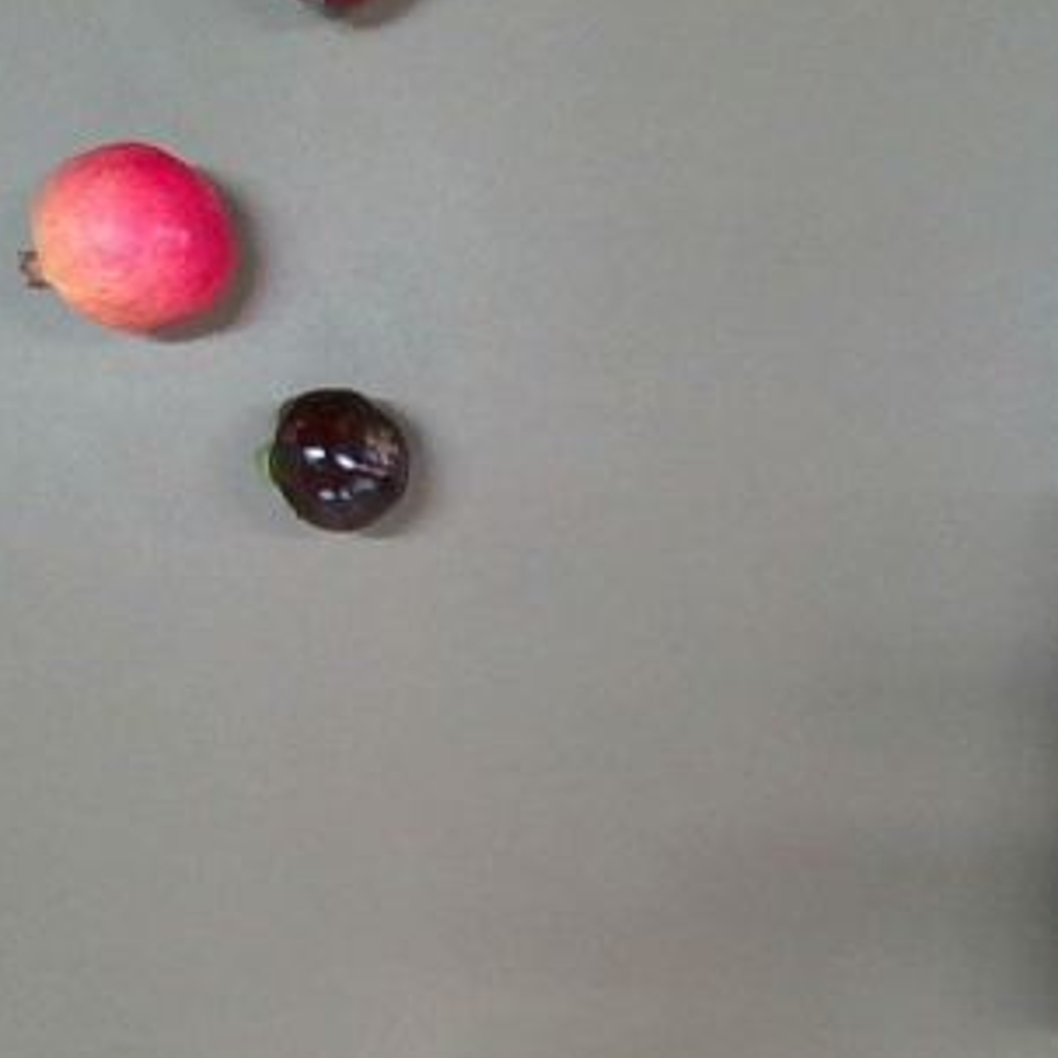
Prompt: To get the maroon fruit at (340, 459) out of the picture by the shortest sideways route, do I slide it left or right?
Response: Left

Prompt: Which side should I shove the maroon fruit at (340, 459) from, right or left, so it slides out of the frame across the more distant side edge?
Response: Left

